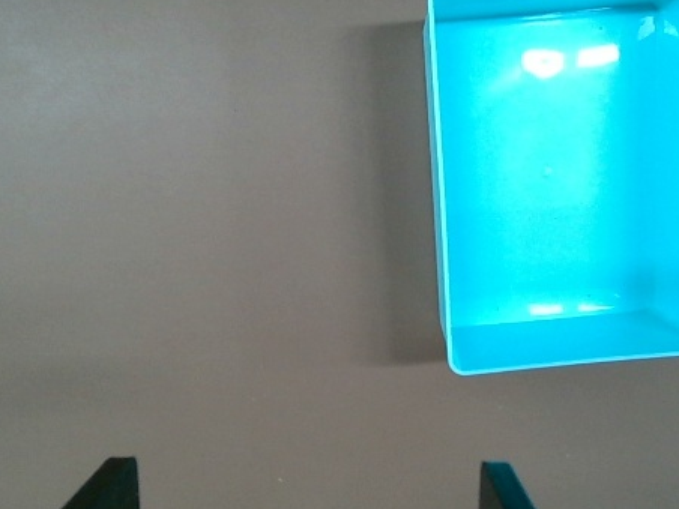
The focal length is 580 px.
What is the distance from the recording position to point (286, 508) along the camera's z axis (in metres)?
0.63

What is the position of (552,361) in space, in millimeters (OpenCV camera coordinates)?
(185, 93, 498)

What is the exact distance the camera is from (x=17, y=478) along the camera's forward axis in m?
0.63

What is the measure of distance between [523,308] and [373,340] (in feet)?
0.51

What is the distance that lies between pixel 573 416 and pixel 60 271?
0.55 m

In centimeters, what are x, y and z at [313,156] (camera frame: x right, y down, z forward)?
(-2.5, -9.4, 56.2)

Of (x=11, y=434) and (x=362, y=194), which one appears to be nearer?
(x=362, y=194)

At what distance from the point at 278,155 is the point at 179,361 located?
23.4cm

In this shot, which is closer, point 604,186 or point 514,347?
point 514,347

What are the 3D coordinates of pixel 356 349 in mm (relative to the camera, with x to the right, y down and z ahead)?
(18, 97, 597)

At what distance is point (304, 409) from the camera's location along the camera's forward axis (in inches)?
23.98

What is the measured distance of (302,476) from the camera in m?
0.62

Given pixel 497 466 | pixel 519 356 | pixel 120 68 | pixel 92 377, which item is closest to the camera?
pixel 497 466

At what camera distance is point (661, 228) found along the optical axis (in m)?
0.56

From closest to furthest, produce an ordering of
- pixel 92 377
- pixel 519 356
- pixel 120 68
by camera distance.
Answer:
pixel 519 356
pixel 120 68
pixel 92 377

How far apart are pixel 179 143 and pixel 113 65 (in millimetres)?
93

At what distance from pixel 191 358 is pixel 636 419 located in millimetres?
475

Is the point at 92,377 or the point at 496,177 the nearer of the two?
the point at 496,177

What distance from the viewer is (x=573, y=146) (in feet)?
1.83

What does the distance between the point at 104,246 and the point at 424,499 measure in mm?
428

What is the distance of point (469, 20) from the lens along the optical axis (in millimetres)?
537

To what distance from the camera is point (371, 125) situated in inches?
21.89

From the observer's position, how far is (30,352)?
600 millimetres
